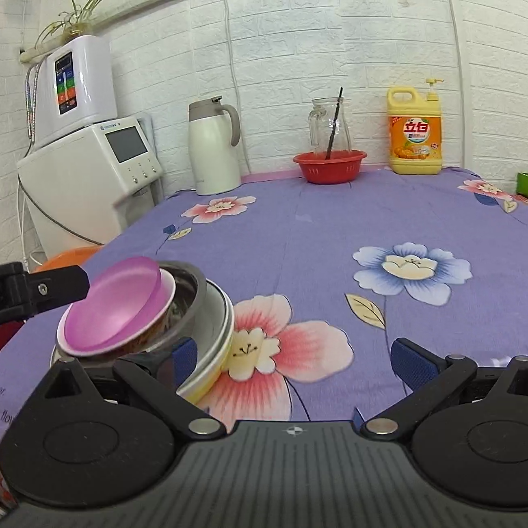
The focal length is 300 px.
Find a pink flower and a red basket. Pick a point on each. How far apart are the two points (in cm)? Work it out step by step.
Pink flower: pixel (228, 206), depth ≈ 63.3 cm
Red basket: pixel (341, 169), depth ≈ 67.4 cm
Gap across the image ≈ 26.6 cm
Depth gap = 67.4 − 63.3 = 4.1 cm
Distance = √(gap across the image² + depth gap²) = √(26.6² + 4.1²) = 26.9 cm
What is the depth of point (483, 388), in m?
0.075
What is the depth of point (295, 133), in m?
0.811
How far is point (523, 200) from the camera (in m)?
0.714
